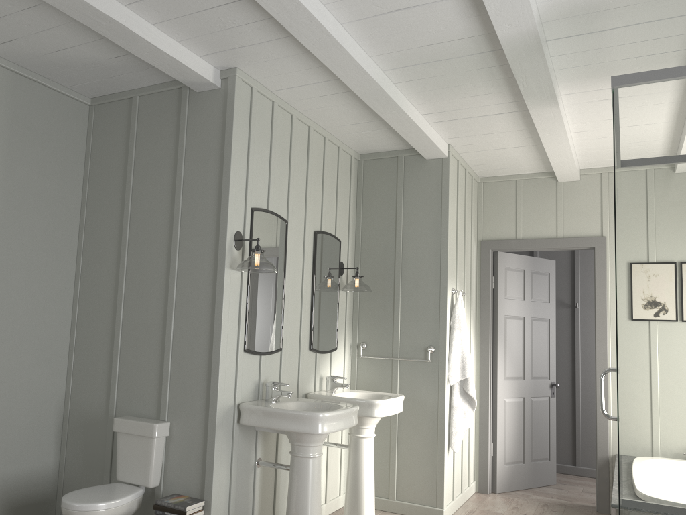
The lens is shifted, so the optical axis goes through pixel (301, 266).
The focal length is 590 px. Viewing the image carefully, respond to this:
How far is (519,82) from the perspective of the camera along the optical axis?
317 centimetres

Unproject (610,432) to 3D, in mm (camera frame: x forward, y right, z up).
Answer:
(4689, 2446, -1314)

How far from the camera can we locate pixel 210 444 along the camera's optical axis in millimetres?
3143

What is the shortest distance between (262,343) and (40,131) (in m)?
1.86

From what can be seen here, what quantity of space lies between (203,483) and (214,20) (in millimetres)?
2359

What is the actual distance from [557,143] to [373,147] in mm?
1342

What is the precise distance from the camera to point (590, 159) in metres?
4.74

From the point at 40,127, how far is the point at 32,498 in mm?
2218

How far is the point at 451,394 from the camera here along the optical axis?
4500 millimetres

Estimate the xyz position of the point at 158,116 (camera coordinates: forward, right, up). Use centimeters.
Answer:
(362, -87, 92)

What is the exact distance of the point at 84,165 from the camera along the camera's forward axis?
3876 mm

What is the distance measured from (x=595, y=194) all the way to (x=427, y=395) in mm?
2248

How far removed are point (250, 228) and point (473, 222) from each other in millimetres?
2588

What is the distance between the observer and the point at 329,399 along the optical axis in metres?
3.90

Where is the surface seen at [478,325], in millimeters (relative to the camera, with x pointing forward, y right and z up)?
(5272, 1576, -523)

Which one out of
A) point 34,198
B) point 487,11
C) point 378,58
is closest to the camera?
point 487,11

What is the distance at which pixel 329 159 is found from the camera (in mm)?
4412

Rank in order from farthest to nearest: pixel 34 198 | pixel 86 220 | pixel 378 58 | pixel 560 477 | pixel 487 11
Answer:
1. pixel 560 477
2. pixel 86 220
3. pixel 34 198
4. pixel 378 58
5. pixel 487 11

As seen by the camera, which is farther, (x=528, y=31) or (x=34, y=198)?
(x=34, y=198)

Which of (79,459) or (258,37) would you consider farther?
(79,459)

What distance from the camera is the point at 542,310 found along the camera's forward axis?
558 cm

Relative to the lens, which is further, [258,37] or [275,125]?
[275,125]

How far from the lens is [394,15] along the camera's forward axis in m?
2.74
